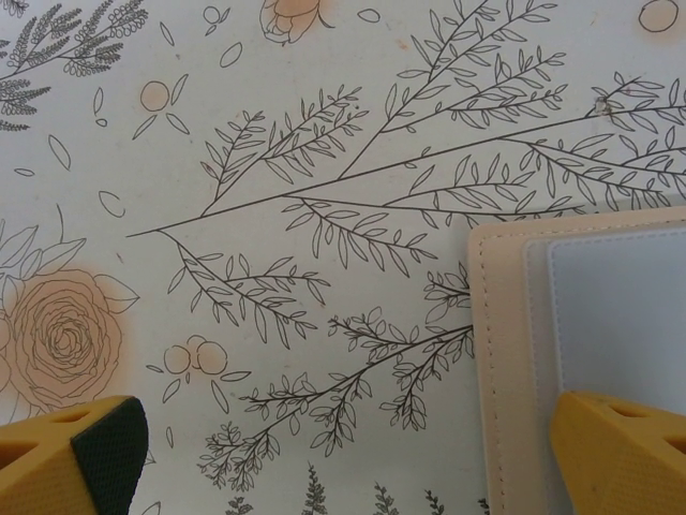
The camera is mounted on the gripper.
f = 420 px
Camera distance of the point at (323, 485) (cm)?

11.0 cm

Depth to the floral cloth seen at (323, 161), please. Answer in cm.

11.3 cm

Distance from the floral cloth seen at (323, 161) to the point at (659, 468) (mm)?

93 mm

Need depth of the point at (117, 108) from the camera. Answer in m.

0.125 m

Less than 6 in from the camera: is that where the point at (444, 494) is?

yes

